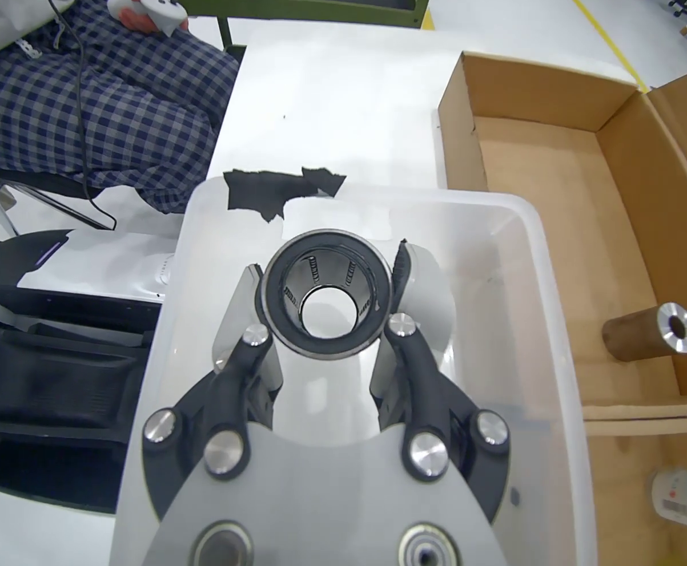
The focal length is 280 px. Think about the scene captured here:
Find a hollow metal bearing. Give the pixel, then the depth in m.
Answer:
(325, 301), 0.232 m

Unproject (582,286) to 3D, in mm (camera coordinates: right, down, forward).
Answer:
(220, 4, 247)

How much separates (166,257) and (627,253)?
0.647m

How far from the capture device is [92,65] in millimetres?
374

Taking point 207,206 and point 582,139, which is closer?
point 207,206

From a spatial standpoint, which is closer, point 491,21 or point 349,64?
point 349,64

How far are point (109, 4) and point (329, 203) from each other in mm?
554

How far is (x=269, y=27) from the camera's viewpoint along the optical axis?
0.350 metres

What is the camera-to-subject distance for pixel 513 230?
160 mm

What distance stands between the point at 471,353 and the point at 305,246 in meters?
0.162

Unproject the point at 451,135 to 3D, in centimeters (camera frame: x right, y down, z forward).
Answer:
(10.8, -15.0, 26.7)

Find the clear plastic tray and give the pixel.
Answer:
(530,214)

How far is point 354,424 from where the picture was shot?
0.673 feet

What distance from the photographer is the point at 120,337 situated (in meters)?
0.548

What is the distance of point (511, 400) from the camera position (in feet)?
0.518

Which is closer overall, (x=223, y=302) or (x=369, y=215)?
(x=369, y=215)

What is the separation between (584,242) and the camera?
0.262m

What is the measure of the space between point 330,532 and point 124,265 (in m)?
0.579

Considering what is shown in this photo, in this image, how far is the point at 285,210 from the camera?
16.8cm
